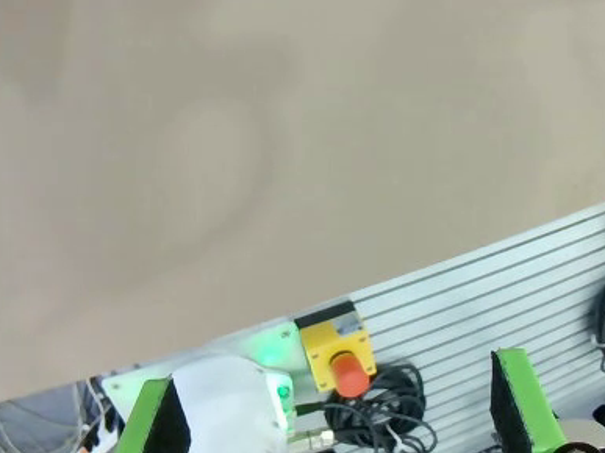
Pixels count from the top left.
Not the pixel distance, the real one: how far is the spot at pixel <332, 219> from the spot at pixel <562, 288>?
0.480 m
Could you check which is nearer to the camera, the spot at pixel <597, 91> or the spot at pixel <562, 288>?
The spot at pixel <597, 91>
What distance separates the spot at pixel <407, 138> from the camera?
0.433 m
